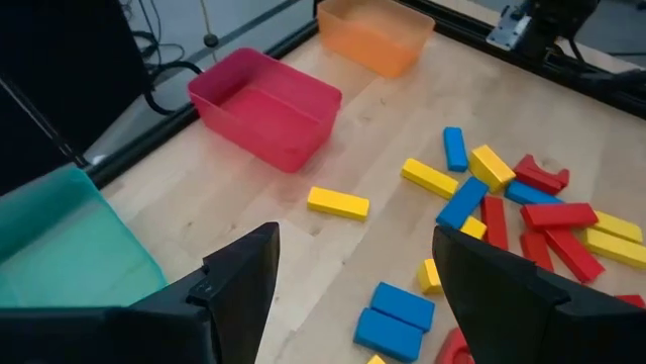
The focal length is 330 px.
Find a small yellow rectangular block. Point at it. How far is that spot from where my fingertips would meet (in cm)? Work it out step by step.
Where the fingertips would meet: at (355, 242), depth ≈ 11.0 cm
Small yellow rectangular block: at (328, 201), depth ≈ 40.8 cm
Forward = object depth - fingertip depth = 40.8 - 11.0 = 29.8 cm
Right of the fingertips ≈ -0.6 cm
Down from the fingertips ≈ 0.1 cm
Total distance = sqrt(forward^2 + right^2 + down^2) = sqrt(29.8^2 + (-0.6)^2 + 0.1^2) = 29.8 cm
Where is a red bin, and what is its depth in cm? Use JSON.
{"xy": [263, 104], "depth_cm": 51.4}
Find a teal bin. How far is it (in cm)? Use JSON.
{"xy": [77, 263], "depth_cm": 35.2}
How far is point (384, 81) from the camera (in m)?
0.576
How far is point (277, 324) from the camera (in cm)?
33.6
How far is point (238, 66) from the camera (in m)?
0.493
